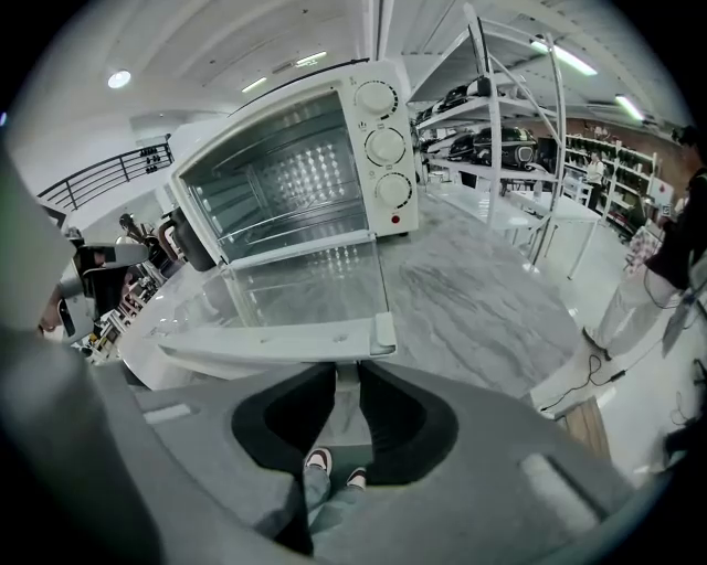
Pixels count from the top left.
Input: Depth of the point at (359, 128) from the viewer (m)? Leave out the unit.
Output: 0.173
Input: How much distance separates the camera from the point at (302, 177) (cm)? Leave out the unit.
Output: 42.1
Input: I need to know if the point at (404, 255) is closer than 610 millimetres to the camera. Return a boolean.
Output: True
